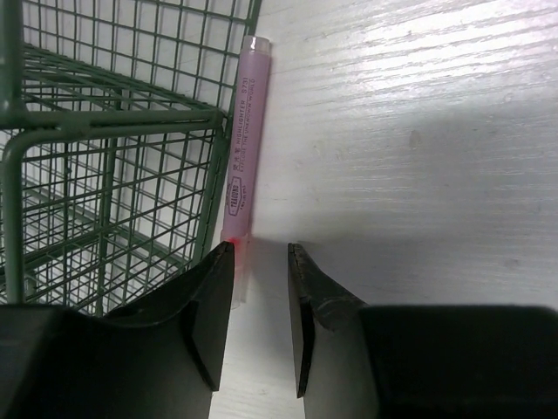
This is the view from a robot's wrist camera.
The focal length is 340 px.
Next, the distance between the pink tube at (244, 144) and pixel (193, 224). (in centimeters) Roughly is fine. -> approx. 5 cm
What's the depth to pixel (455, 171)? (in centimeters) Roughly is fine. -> approx. 12 cm
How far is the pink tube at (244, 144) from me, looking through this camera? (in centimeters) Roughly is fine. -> approx. 14 cm
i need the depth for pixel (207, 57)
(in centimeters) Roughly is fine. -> approx. 14 cm
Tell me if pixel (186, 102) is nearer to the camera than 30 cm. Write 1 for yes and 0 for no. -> 1
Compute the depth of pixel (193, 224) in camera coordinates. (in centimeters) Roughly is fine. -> approx. 17 cm
